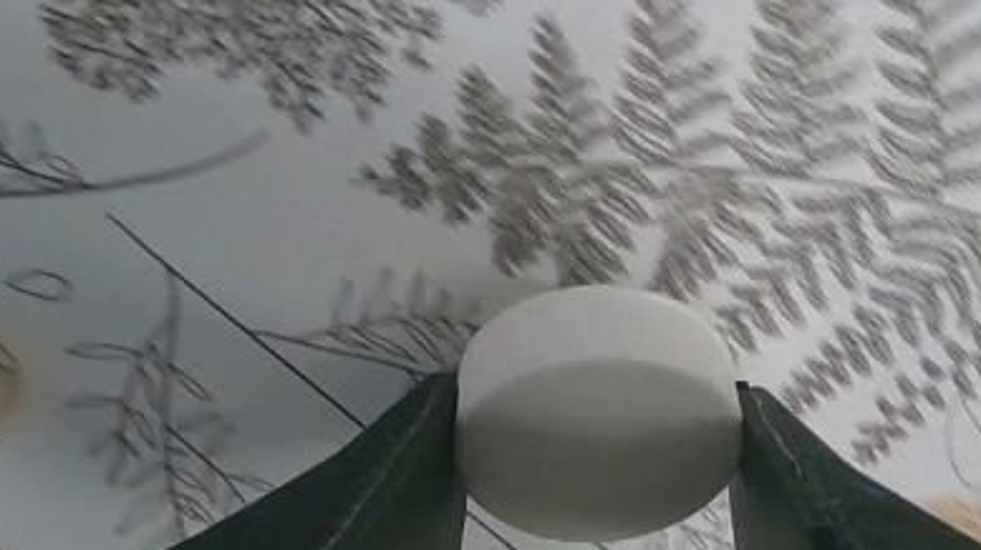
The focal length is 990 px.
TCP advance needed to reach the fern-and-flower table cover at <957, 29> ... 4.2cm
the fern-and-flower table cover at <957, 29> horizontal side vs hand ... right
